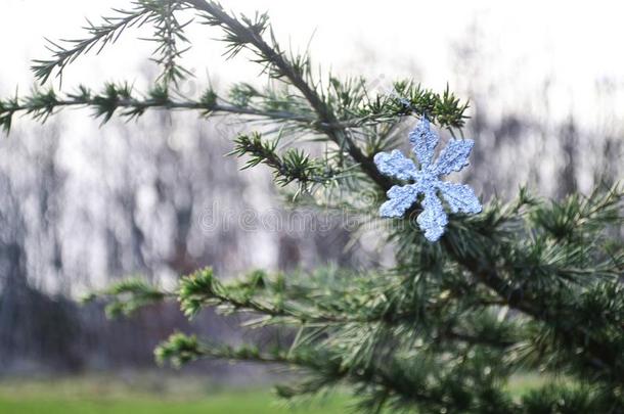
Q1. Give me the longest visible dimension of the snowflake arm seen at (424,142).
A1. 1.4 inches

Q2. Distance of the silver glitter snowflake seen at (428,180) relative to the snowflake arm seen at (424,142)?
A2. 1.0 inches

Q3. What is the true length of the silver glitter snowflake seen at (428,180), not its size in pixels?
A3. 3.2 inches

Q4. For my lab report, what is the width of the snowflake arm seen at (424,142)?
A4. 0.7 inches

